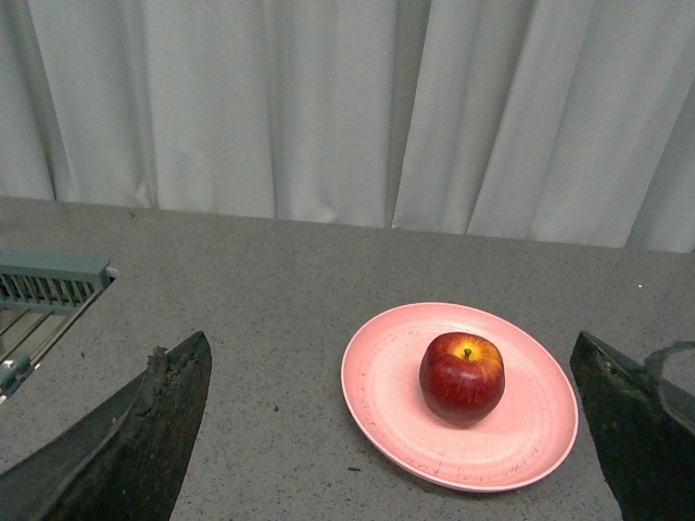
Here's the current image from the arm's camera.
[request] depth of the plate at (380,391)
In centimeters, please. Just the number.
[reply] 43.5
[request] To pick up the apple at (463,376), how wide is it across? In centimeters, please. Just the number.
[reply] 7.4
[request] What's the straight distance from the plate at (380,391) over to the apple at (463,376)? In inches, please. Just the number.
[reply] 3.8
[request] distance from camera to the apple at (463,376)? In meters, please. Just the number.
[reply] 0.372
